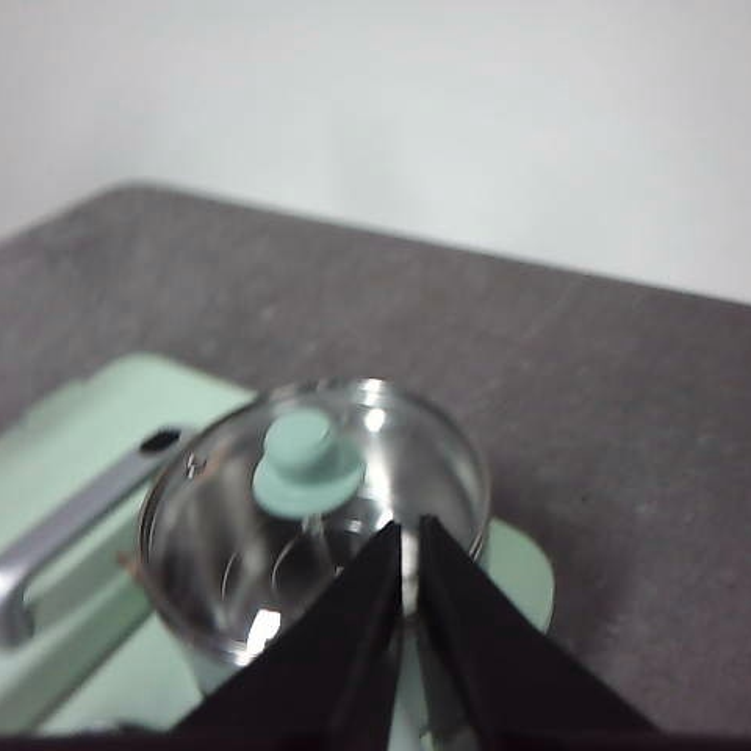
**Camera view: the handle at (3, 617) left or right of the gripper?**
Left.

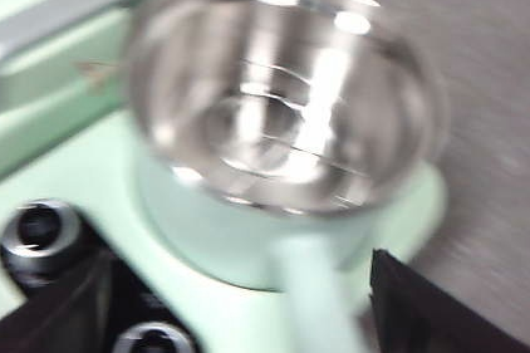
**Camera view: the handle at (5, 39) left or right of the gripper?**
Left.

